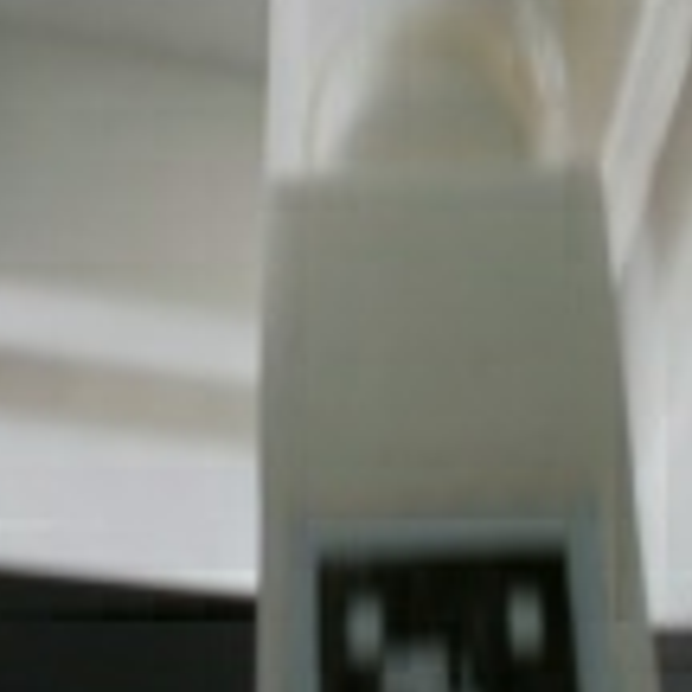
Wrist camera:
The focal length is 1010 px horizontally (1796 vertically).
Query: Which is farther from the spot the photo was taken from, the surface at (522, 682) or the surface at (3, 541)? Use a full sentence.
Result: Comparing the surface at (522, 682) with the surface at (3, 541), the object at greater depth is the surface at (3, 541).
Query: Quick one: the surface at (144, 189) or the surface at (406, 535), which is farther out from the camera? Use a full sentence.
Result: Comparing how far the surface at (406, 535) and the surface at (144, 189) are from the camera, the farther is the surface at (144, 189).
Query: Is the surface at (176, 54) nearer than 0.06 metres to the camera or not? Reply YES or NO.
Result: NO
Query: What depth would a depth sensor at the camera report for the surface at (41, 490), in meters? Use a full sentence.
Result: The surface at (41, 490) has a depth from the camera of 0.133 metres.
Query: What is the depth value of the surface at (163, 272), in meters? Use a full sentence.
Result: The z-distance from the camera to the surface at (163, 272) is 0.121 metres.
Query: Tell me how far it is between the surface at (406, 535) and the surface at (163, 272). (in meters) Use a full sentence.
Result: The real-world distance between the surface at (406, 535) and the surface at (163, 272) is approximately 0.053 metres.
